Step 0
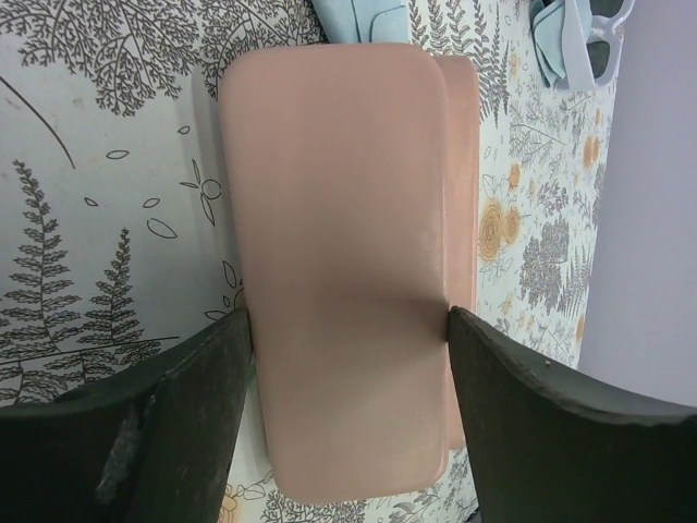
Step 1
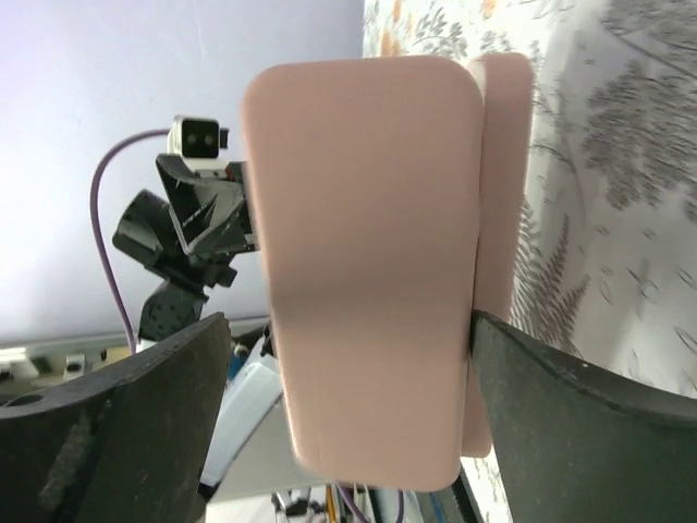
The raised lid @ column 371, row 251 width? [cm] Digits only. 6.4
